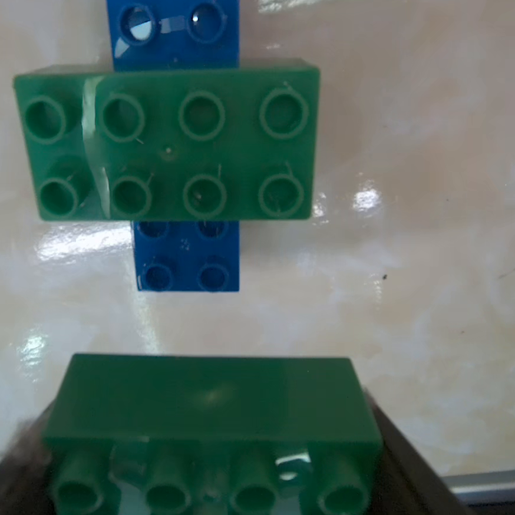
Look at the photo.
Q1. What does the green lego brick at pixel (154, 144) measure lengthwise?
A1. It measures roughly 0.061m.

